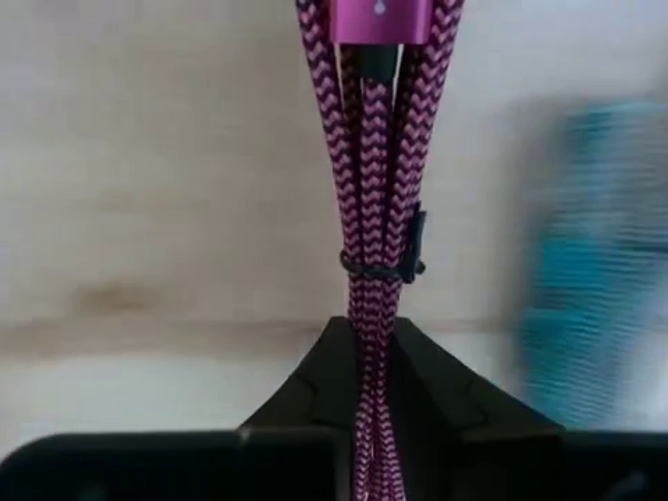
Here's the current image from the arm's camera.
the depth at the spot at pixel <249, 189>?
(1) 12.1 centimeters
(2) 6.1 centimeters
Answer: (1)
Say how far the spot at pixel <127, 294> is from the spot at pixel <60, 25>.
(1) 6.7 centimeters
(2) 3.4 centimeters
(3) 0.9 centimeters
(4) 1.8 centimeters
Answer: (1)
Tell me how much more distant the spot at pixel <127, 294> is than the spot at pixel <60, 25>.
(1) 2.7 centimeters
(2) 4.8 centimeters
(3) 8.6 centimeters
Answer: (1)
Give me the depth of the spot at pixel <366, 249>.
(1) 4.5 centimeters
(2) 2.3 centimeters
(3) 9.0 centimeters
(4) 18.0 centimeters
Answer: (3)
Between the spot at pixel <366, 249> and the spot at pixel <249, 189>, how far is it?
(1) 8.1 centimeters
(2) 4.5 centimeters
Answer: (2)
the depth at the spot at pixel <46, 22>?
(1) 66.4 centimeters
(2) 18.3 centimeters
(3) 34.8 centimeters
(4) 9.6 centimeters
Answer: (4)
